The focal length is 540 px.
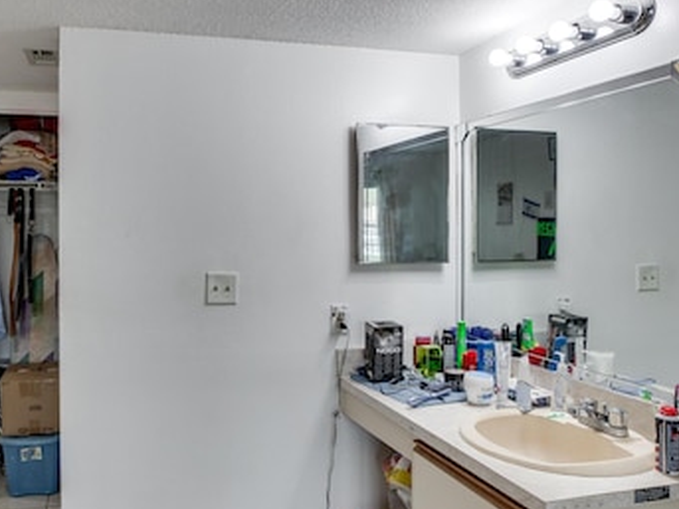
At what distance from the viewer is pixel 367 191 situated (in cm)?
229

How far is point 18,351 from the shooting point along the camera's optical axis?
2.96 metres

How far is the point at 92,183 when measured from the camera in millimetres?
1859

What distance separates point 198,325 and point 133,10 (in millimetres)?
1162

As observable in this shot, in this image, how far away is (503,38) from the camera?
223 centimetres

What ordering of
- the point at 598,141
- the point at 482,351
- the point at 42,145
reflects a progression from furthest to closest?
the point at 42,145
the point at 482,351
the point at 598,141

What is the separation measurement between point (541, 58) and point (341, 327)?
121 centimetres

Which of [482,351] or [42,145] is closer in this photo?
[482,351]

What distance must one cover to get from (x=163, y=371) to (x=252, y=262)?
541 millimetres

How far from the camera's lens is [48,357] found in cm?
299

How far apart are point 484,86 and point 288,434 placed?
63.6 inches

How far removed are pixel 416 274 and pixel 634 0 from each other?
1.18 metres

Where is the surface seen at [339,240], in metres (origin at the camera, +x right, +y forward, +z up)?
(-0.02, 2.27, 0.06)

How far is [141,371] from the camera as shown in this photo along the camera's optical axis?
197 centimetres

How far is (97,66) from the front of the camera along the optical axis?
6.07 feet

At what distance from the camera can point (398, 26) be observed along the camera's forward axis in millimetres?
2080

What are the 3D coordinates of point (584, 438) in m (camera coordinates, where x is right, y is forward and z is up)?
(0.68, 1.79, -0.53)

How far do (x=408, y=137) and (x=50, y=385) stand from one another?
2.19 m

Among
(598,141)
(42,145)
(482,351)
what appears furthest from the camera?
(42,145)

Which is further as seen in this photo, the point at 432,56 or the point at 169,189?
the point at 432,56

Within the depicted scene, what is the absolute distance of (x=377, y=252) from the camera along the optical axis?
7.58 feet

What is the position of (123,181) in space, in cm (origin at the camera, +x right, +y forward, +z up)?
(-81, 191, 28)
